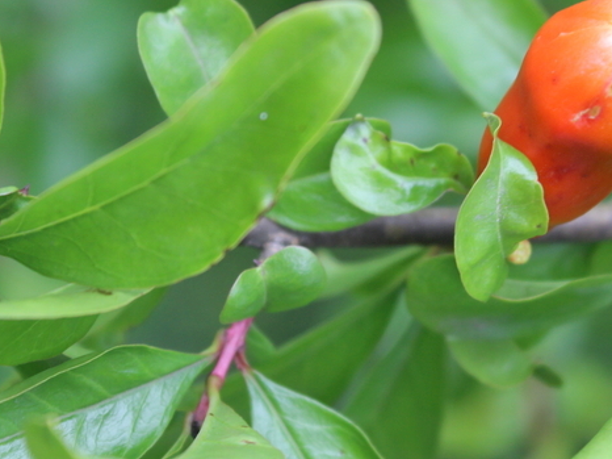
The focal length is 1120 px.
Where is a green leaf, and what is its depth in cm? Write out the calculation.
Pixel: (200, 161)
Opposite edges: (46, 274), (377, 24)
Apparent size = sqrt((377 - 46)^2 + (274 - 24)^2) = 415 px
Physical size ≈ 4.3 cm
Distance from the camera = focal length * physical size / apparent size = 1120 * 4.3 / 415 = 11.6 cm
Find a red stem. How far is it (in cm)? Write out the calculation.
Pixel: (223, 366)
Opposite edges: (193, 430), (247, 317)
Apparent size = sqrt((247 - 193)^2 + (430 - 317)^2) = 125 px
Physical size ≈ 1.6 cm
Distance from the camera = focal length * physical size / apparent size = 1120 * 1.6 / 125 = 14.3 cm
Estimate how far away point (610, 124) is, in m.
0.132
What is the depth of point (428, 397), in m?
0.176
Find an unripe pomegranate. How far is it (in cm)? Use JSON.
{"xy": [582, 97], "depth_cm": 13.1}
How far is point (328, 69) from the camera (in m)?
0.111
